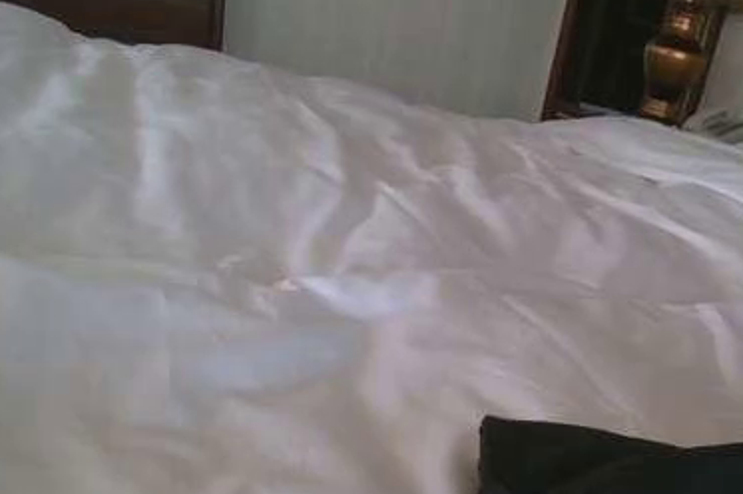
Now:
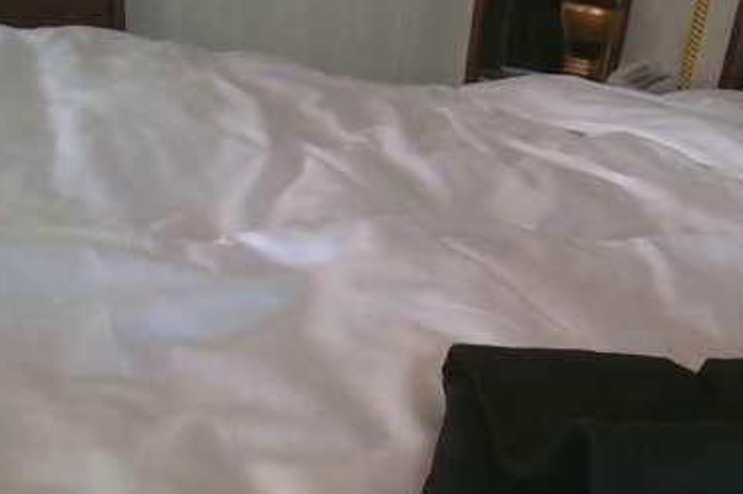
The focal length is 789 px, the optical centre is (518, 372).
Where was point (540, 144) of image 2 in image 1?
[612, 192]
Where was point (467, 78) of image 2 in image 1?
[544, 114]
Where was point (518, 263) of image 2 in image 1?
[578, 328]
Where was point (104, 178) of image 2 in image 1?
[182, 208]
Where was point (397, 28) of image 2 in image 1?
[481, 58]
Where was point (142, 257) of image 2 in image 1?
[207, 301]
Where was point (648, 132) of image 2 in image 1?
[722, 186]
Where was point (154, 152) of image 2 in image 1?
[232, 183]
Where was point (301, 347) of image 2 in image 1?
[352, 408]
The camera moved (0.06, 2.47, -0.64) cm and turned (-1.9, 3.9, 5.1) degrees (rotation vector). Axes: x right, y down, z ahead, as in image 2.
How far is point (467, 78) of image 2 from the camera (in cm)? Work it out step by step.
In image 1: (544, 114)
Lens distortion: small
Corrected for the turn = (544, 114) rotated by (1.9, -3.9, -5.1) degrees = (466, 86)
Disparity in y = 86 − 78 = 8 px, too small to triangulate
Estimated depth ≈ 380.3 cm
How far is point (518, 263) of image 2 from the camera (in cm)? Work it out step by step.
In image 1: (578, 328)
Lens distortion: small
Corrected for the turn = (578, 328) rotated by (1.9, -3.9, -5.1) degrees = (519, 299)
Disparity in y = 299 − 263 = 36 px
Pixels from centre = 299 − 372 = -73 px
Depth = (focal length × move down − pixels from centre × move ahead) ÷ disparity = (789 × 2.47 − (-73) × (-0.64)) ÷ 36 = (1948.83 − 46.72) ÷ 36 = 1902.11 ÷ 36 = 52.8 cm
